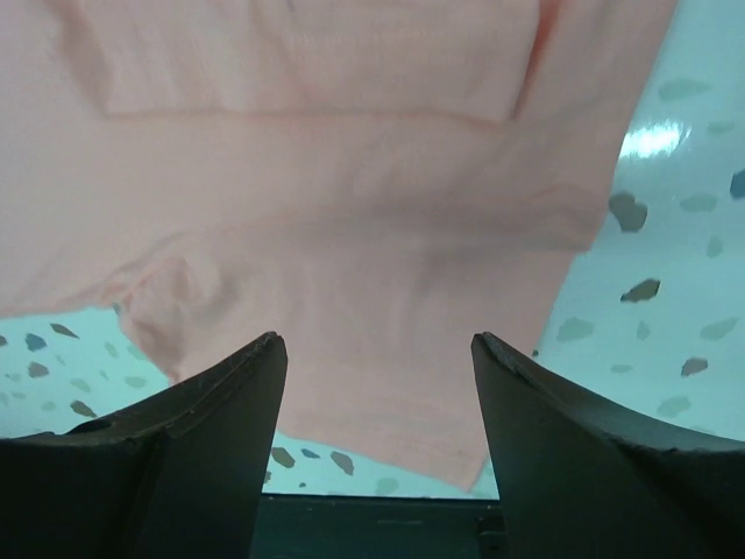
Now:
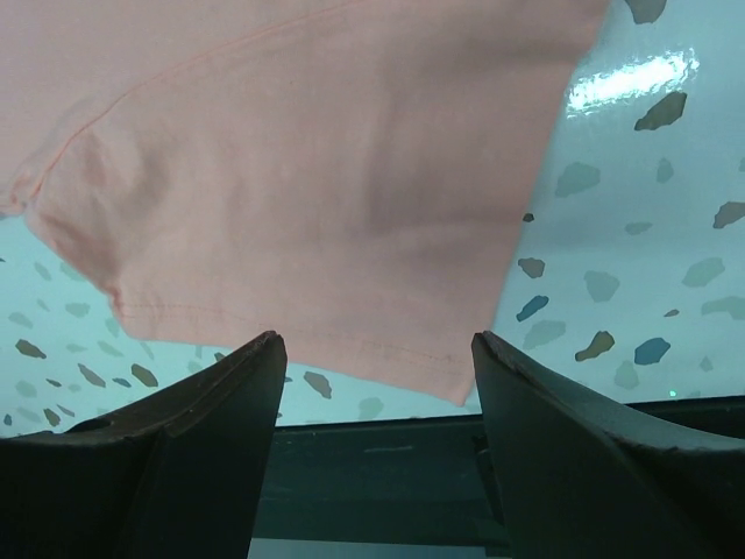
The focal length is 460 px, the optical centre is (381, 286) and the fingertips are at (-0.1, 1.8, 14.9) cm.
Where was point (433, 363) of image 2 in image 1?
[446, 456]
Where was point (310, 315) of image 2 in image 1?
[343, 408]
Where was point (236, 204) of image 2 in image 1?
[294, 320]
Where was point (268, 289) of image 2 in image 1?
[309, 385]
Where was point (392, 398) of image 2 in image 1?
[407, 480]
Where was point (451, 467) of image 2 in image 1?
[454, 542]
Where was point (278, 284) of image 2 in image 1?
[319, 382]
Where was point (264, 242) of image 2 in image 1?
[312, 350]
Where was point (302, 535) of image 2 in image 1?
out of view
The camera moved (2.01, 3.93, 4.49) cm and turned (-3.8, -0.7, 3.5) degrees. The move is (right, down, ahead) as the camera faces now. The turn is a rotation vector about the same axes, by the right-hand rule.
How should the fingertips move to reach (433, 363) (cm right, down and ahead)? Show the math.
Match in image 1: (446, 456)
Lens distortion: small
Corrected for the turn = (446, 456) rotated by (3.8, 0.7, -3.5) degrees = (459, 418)
Disparity in y = 418 - 363 = 55 px
Pixels from centre = 418 - 286 = 132 px
Depth = (focal length · move down - pixels from centre · move ahead) / disparity = (460 · 3.93 - 132 · 4.49) / 55 = (1807.8 - 592.68) / 55 = 1215.12 / 55 = 22.1 cm
Right of the camera = (x - centre x) · depth / focal length = (433 - 381) · 22.1 / 460 = 2.5 cm
Down from the camera = (y - centre y) · depth / focal length = (363 - 286) · 22.1 / 460 = 3.7 cm
From the fingertips = (right, down, depth) - fingertips = (2.5, 3.7, 22.1) - (-0.1, 1.8, 14.9) = (2.6, 1.9, 7.2) cm
Between the fingers? no
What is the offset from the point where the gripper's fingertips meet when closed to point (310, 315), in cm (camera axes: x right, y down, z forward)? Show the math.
Match in image 1: (343, 408)
Lens distortion: small
Corrected for the turn = (343, 408) rotated by (3.8, 0.7, -3.5) degrees = (356, 378)
Disparity in y = 378 - 315 = 63 px
Pixels from centre = 378 - 286 = 92 px
Depth = (focal length · move down - pixels from centre · move ahead) / disparity = (460 · 3.93 - 92 · 4.49) / 63 = (1807.8 - 413.08) / 63 = 1394.72 / 63 = 22.1 cm
Right of the camera = (x - centre x) · depth / focal length = (310 - 381) · 22.1 / 460 = -3.4 cm
Down from the camera = (y - centre y) · depth / focal length = (315 - 286) · 22.1 / 460 = 1.4 cm
From the fingertips = (right, down, depth) - fingertips = (-3.4, 1.4, 22.1) - (-0.1, 1.8, 14.9) = (-3.3, -0.4, 7.2) cm
Between the fingers? no
